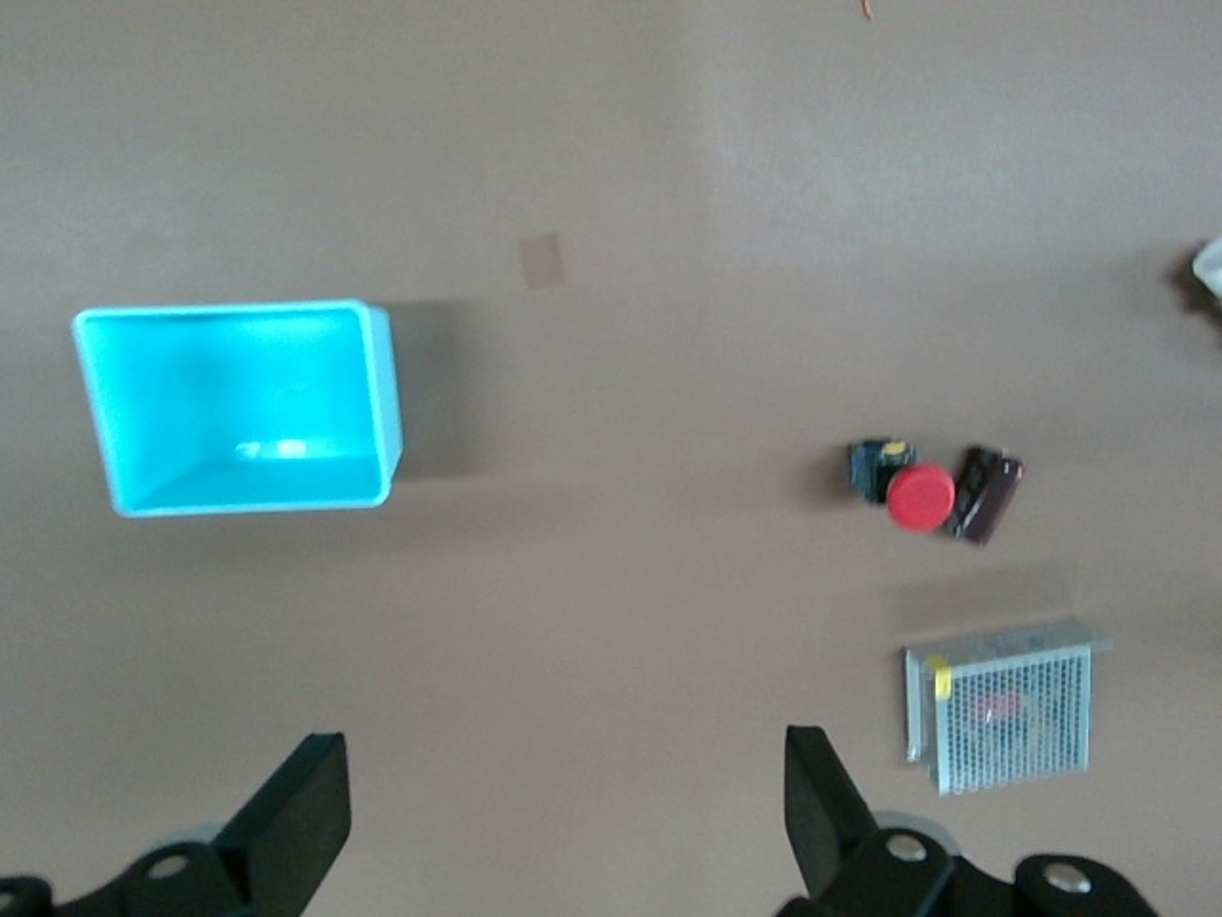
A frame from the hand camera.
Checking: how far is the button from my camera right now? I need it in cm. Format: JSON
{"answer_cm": 41.2}
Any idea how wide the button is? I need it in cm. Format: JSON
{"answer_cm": 4.0}
